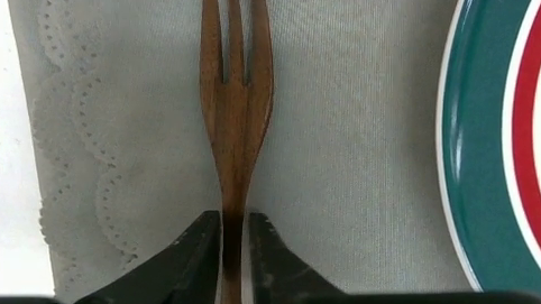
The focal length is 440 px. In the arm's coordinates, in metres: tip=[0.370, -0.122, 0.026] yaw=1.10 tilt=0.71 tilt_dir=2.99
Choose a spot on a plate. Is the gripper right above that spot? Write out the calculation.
Plate: at (525, 110)
Going straight down, the gripper lands at: (240, 217)
Gap right in the image: about 0.082 m
Gap up in the image: about 0.038 m
Image right, in the arm's axes = (cos(yaw), sin(yaw)) = (cos(1.10), sin(1.10)) = (0.454, 0.891)
Image up, in the arm's axes = (-sin(yaw), cos(yaw)) = (-0.891, 0.454)
Move = gap right * image right + gap up * image up = 0.082 * (0.454, 0.891) + 0.038 * (-0.891, 0.454) = (0.003, 0.090) m
New position = tip + move = (0.370, -0.122) + (0.003, 0.090) = (0.373, -0.032) m
Length of the move = sqrt(0.003^2 + 0.090^2) = 0.090 m
Lined up (within 0.02 m)? 0.090 >= 0.02, so no
